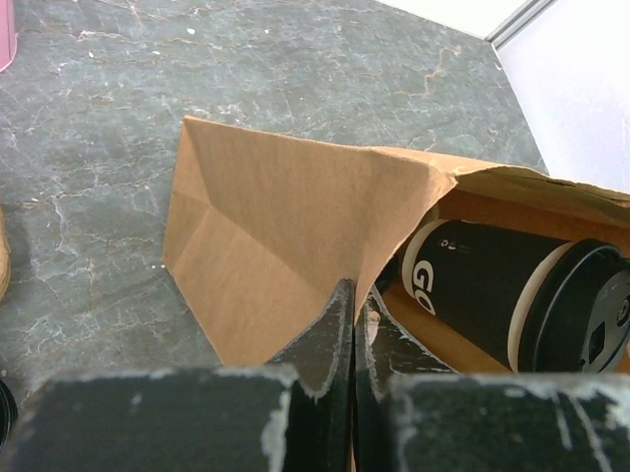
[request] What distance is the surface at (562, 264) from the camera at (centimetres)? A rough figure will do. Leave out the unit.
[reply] 19
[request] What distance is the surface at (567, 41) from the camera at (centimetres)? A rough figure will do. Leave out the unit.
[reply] 77
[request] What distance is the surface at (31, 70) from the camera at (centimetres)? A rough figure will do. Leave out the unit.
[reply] 38
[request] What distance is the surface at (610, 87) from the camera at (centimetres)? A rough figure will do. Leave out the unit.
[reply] 71
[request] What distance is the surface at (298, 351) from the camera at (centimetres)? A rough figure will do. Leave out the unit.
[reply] 9
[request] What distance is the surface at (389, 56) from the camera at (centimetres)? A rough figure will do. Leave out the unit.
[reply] 65
